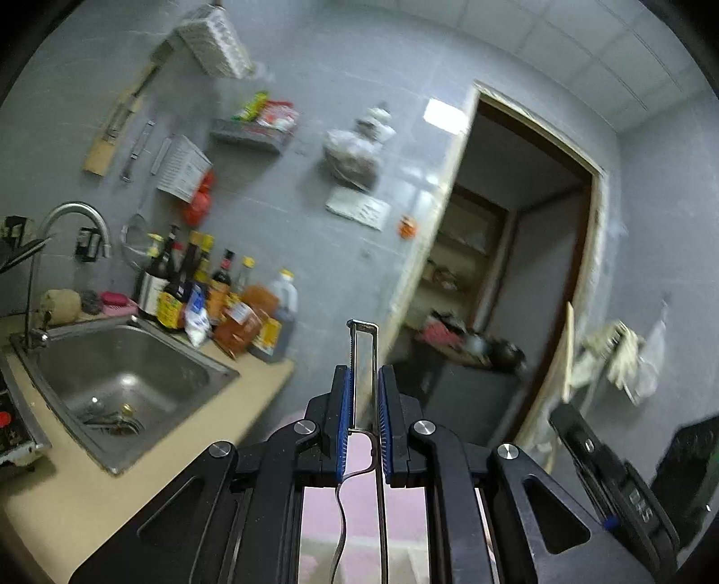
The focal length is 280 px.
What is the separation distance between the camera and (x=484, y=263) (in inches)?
81.80

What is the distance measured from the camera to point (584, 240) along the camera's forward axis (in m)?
0.884

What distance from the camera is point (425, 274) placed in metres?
2.120

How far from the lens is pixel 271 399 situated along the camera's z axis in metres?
0.544

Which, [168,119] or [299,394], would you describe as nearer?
[168,119]

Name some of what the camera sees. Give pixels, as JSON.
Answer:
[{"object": "sink", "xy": [121, 382]}]

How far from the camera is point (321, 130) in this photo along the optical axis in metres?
0.768

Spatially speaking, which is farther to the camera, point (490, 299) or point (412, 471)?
point (490, 299)

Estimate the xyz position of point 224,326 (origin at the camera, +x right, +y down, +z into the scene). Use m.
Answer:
(-0.361, 0.061, 0.667)

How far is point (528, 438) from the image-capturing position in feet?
2.798

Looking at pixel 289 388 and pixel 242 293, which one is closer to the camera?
pixel 242 293

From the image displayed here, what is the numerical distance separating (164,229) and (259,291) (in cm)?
38.3

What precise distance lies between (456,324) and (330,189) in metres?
1.579

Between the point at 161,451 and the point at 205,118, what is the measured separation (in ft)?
2.836

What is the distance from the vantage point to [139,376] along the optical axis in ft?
1.680

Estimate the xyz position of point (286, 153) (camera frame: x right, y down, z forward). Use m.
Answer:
(-0.238, -0.480, 0.770)

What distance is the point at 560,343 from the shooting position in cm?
89.6

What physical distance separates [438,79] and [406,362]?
4.975 ft
